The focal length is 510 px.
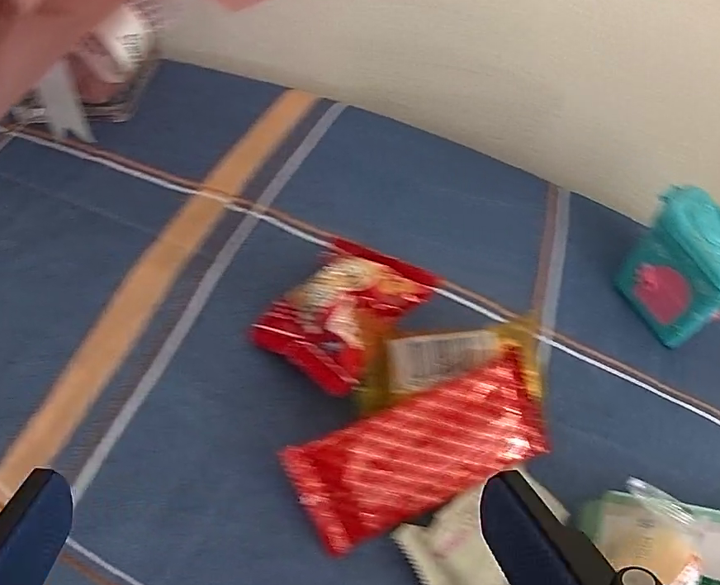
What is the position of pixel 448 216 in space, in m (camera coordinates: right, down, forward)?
(0.063, -0.053, 0.349)

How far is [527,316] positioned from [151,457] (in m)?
0.23

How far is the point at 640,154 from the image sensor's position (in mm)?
387

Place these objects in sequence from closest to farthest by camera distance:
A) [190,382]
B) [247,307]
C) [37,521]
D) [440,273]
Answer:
[37,521], [190,382], [247,307], [440,273]

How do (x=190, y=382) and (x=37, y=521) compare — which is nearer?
(x=37, y=521)

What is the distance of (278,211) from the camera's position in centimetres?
32.4

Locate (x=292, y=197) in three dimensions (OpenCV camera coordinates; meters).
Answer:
(-0.044, -0.064, 0.334)

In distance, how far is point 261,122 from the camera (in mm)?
378

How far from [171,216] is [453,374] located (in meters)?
0.20

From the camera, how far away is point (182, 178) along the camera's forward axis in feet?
1.08

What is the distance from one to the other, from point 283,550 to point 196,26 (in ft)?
1.46

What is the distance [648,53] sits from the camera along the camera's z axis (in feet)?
1.07

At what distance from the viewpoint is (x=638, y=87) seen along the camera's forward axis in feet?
1.14

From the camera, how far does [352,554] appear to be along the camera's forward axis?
0.21 m

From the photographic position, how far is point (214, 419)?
0.783 feet

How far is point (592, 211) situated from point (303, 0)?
30.0 cm

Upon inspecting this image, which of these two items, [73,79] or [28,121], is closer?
[73,79]

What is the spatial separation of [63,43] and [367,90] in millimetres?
279

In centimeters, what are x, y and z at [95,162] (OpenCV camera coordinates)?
(-18.9, -9.9, 32.6)

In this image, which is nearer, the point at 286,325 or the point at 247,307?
the point at 286,325

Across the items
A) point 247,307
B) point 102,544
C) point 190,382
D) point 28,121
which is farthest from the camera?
point 28,121

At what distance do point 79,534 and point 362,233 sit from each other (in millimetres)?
240

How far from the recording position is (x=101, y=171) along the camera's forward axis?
32.1cm
